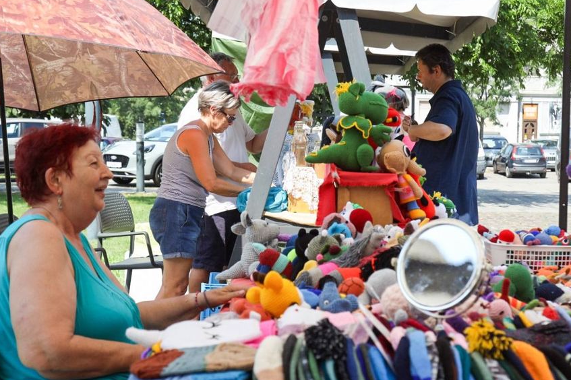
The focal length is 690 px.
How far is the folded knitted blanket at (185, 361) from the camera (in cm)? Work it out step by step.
Endpoints: (131, 366), (255, 355)
Actual size ≈ 23.2 cm
Size in the image = √((255 − 131)² + (366 − 355)²) = 124 px
Depth = focal length × actual size / size in the image = 690 × 23.2 / 124 = 129.1 cm
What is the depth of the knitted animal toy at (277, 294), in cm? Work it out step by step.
Endpoints: (261, 308), (293, 282)
Actual size ≈ 10.2 cm
Size in the image = √((293 − 261)² + (308 − 282)²) = 41 px
Depth = focal length × actual size / size in the image = 690 × 10.2 / 41 = 171.7 cm
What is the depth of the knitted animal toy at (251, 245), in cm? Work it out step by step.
Endpoints: (248, 214), (218, 280)
Actual size ≈ 29.7 cm
Size in the image = √((248 − 218)² + (280 − 214)²) = 72 px
Depth = focal length × actual size / size in the image = 690 × 29.7 / 72 = 284.6 cm
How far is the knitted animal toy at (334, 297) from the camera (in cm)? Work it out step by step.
Endpoints: (318, 301), (358, 301)
Actual size ≈ 9.9 cm
Size in the image = 358 − 318 = 40 px
Depth = focal length × actual size / size in the image = 690 × 9.9 / 40 = 170.8 cm
